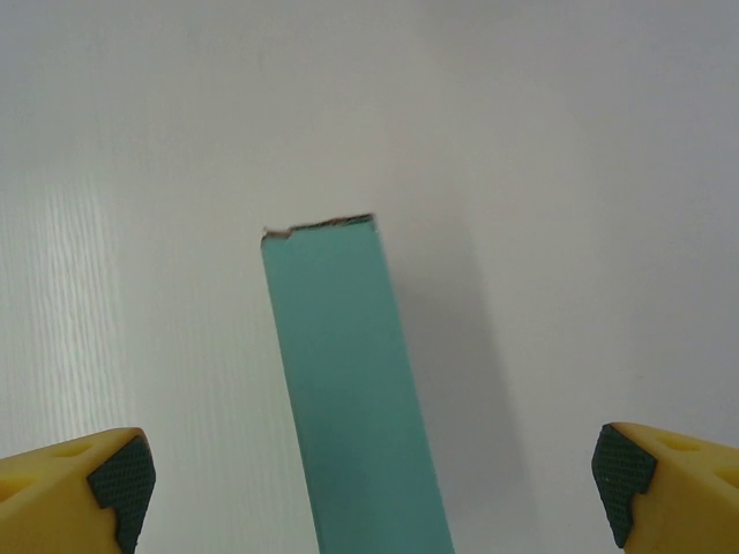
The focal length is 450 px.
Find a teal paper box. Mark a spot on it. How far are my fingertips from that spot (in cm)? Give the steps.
Where the fingertips would meet: pixel (376, 447), depth ~ 9.4 cm
Teal paper box: pixel (346, 380), depth ~ 14.1 cm
Ahead = object depth - fingertip depth = 14.1 - 9.4 = 4.7 cm
Right of the fingertips ~ -0.9 cm
Down from the fingertips ~ -0.3 cm
Distance = sqrt(ahead**2 + right**2 + down**2) = sqrt(4.7**2 + (-0.9)**2 + (-0.3)**2) = 4.8 cm
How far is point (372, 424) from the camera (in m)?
0.140
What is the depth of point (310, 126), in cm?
26.8
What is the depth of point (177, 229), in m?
0.248
